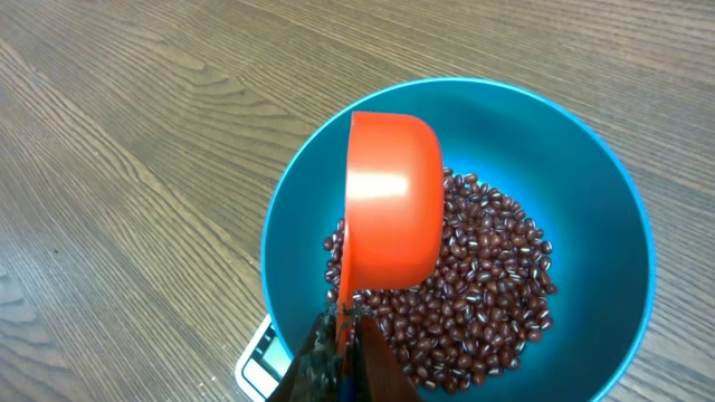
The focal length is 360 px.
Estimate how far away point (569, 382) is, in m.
0.143
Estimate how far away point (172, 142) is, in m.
0.360
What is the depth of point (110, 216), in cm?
34.5
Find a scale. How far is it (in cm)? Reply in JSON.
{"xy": [264, 361], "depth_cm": 24.3}
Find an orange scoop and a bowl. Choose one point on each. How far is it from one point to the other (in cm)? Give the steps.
Orange scoop: at (393, 191), depth: about 10.0 cm
Bowl: at (515, 139), depth: about 19.4 cm
Offset across the image: about 8.1 cm
Depth offset = 19.4 - 10.0 = 9.4 cm
Distance = sqrt(offset across the image^2 + depth offset^2) = sqrt(8.1^2 + 9.4^2) = 12.4 cm
